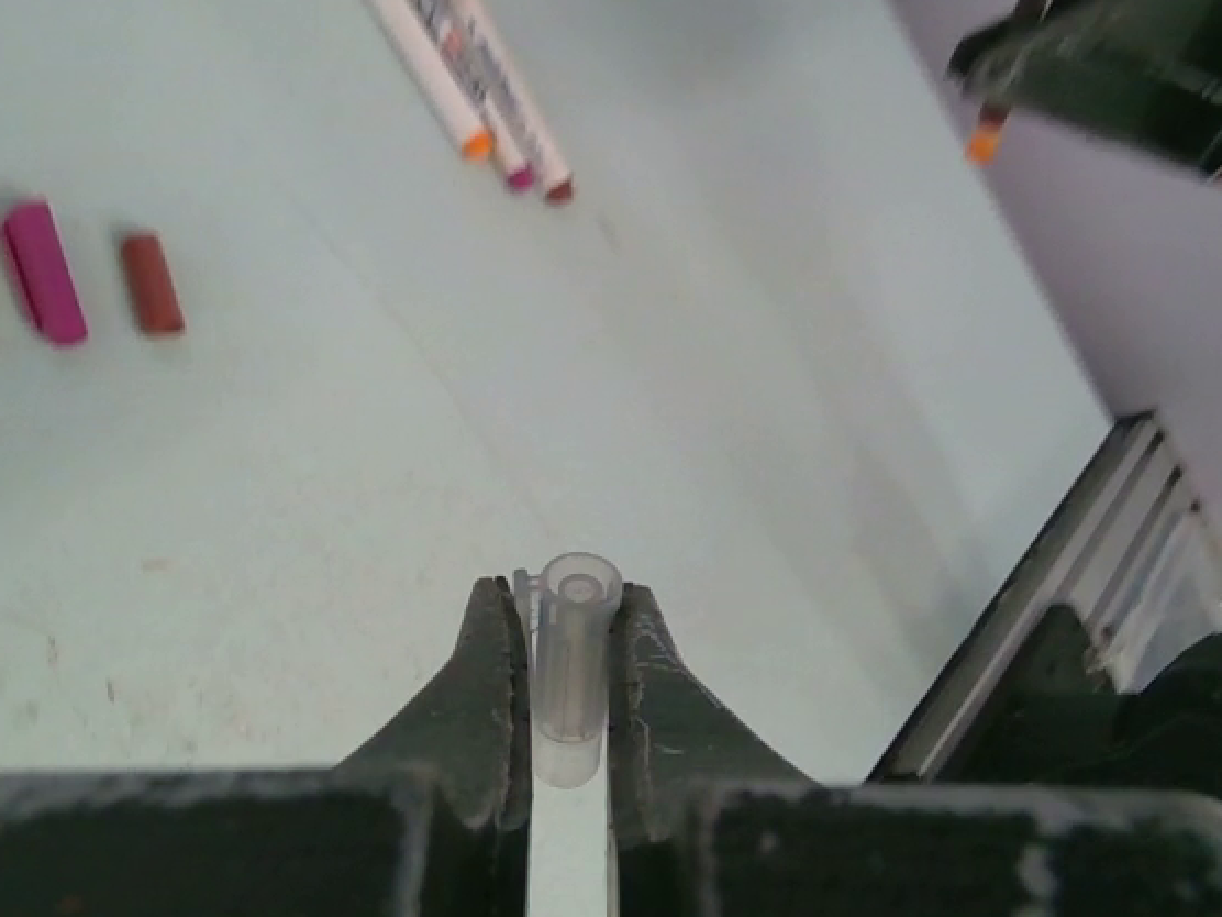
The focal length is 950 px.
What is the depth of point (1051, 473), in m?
0.58
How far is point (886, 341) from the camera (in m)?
0.51
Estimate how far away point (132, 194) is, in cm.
29.8
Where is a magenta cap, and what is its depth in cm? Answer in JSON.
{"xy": [31, 238], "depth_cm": 26.9}
